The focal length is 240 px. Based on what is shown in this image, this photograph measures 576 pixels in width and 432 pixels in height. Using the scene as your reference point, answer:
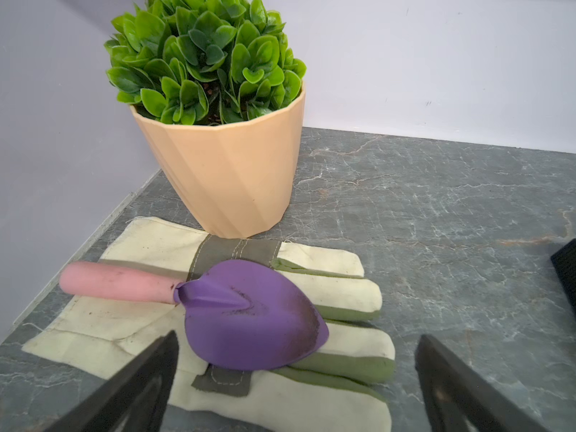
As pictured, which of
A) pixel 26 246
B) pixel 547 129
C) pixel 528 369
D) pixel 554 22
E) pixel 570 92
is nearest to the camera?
pixel 528 369

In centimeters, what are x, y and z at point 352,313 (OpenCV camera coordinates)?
(5.0, 7.0, 18.7)

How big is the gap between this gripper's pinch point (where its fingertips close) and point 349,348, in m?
0.096

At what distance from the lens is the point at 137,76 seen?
17.0cm

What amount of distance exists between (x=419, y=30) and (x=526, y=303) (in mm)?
326

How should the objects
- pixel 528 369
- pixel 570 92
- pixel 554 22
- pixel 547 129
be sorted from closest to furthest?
pixel 528 369 → pixel 554 22 → pixel 570 92 → pixel 547 129

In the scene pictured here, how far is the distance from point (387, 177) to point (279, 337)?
236mm

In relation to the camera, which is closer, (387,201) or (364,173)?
(387,201)

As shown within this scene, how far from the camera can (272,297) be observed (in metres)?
0.182

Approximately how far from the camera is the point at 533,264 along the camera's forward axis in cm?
22.6

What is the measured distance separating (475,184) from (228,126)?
315 mm

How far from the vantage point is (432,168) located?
0.329 m

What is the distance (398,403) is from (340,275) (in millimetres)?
86

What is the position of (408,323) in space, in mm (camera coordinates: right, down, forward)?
(95, 79, 192)

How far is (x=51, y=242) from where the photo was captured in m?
0.258

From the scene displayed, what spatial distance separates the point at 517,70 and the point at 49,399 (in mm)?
582

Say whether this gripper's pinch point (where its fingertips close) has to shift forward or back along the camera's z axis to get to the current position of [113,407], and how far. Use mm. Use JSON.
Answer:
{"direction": "back", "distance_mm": 34}

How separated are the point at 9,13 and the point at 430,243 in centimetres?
42.4

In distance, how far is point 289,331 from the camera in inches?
6.79

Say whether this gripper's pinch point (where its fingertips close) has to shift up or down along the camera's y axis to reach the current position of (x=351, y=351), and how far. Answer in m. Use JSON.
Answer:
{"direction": "down", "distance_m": 0.039}

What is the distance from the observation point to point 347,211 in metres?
0.275

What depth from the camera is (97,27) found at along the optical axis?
0.276 metres

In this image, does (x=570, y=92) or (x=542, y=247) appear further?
(x=570, y=92)

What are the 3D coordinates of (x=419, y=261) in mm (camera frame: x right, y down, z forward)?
(125, 40, 230)

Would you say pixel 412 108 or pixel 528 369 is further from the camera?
pixel 412 108

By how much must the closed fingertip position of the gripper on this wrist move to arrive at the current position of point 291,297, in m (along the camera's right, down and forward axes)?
(0.002, 0.009, 0.093)

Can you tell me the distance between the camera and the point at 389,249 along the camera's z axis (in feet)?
0.787
